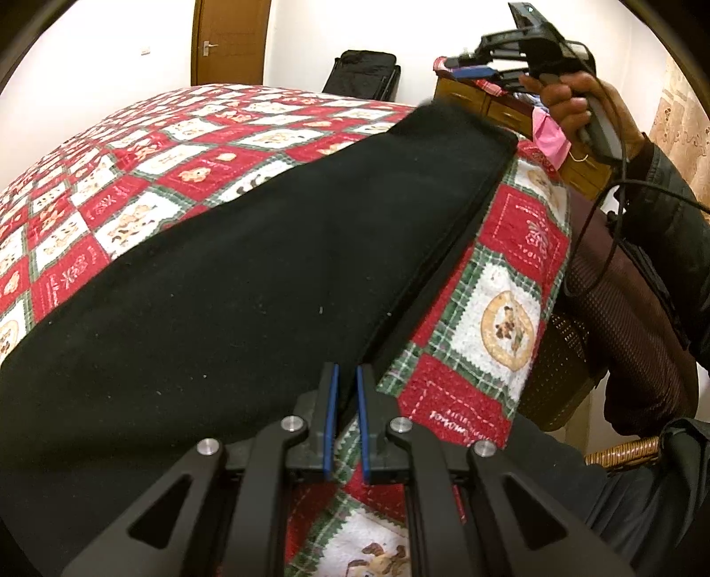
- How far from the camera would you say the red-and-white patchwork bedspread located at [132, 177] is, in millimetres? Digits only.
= 224
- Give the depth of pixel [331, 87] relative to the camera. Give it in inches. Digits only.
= 69.3
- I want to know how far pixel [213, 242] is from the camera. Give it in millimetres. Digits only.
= 139
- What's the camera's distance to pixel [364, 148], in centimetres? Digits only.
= 20.7
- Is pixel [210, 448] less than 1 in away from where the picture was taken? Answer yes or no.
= No.
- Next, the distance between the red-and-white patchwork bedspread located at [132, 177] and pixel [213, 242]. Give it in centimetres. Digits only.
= 23.2
